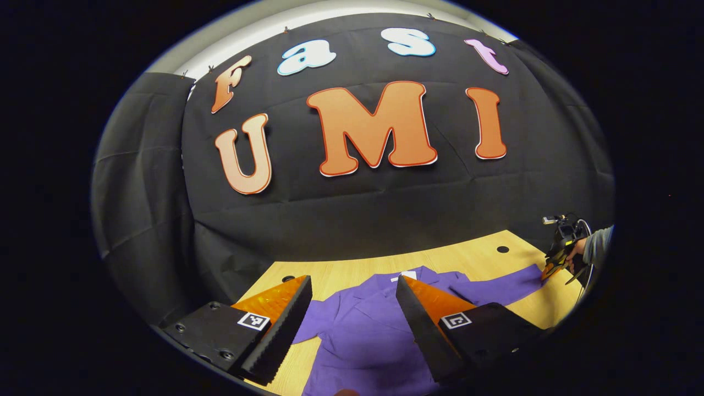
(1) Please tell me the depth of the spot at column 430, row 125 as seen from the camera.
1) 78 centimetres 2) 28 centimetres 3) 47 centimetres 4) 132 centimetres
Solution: 3
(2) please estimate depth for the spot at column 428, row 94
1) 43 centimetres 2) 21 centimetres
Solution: 1
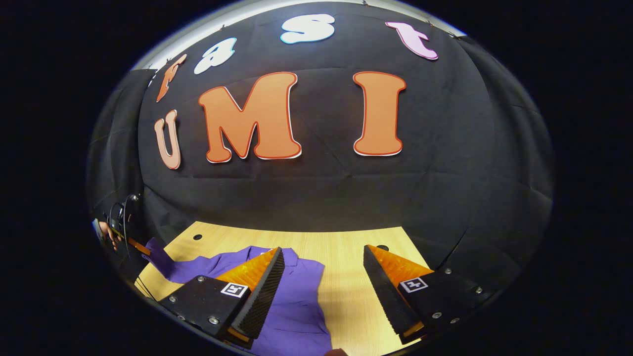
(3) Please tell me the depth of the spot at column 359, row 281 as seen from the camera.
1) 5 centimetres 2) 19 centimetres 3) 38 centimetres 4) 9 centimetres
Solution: 3
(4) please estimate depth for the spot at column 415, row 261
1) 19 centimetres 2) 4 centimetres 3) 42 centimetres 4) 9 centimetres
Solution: 3
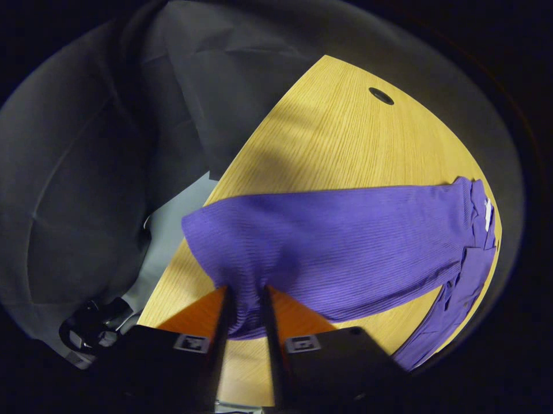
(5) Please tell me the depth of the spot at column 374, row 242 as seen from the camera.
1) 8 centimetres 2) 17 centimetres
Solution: 2
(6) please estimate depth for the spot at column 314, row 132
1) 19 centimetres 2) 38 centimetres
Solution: 1
